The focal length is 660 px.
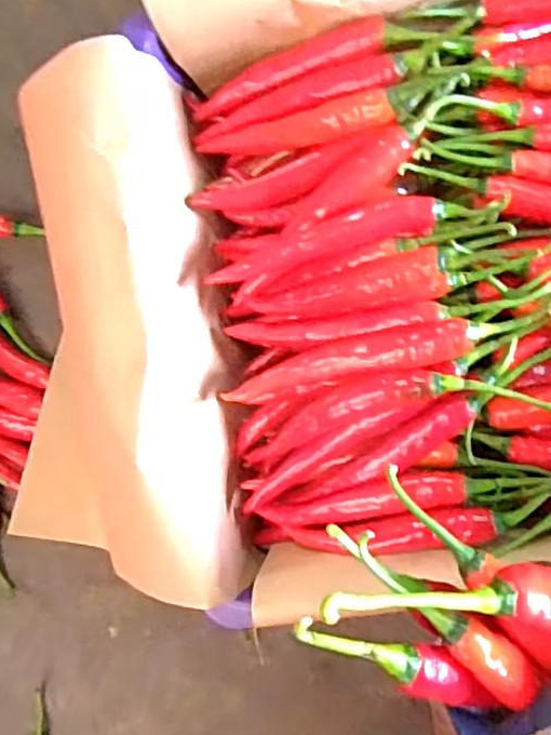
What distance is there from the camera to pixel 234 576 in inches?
14.75

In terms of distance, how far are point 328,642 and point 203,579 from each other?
0.14 metres

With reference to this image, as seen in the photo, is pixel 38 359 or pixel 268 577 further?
pixel 38 359

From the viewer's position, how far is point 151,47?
14.46 inches

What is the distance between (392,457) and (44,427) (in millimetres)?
259

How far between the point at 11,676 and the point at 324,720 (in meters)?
0.24

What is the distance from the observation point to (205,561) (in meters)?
0.36

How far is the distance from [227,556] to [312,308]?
0.14m

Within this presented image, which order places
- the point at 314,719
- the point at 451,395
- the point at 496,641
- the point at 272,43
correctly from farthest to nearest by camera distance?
1. the point at 314,719
2. the point at 272,43
3. the point at 451,395
4. the point at 496,641

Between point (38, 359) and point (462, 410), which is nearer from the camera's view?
point (462, 410)

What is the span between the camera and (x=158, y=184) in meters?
0.36

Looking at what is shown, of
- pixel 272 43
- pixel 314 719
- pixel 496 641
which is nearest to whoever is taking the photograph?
pixel 496 641

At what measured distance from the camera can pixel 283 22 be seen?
0.35 metres

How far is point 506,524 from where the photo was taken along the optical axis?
1.076ft

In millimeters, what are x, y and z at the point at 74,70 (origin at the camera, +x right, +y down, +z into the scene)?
(-101, -151, 351)

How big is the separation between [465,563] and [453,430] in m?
0.10

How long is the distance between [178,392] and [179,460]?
0.04 metres

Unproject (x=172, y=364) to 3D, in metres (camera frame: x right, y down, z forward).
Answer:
(-0.052, -0.002, 0.354)

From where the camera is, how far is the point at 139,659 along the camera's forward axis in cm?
51.8

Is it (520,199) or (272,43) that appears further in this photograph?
(272,43)

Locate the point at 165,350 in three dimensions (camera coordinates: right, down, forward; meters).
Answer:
(-0.055, -0.009, 0.352)

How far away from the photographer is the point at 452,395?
327 mm

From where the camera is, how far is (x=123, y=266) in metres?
0.35
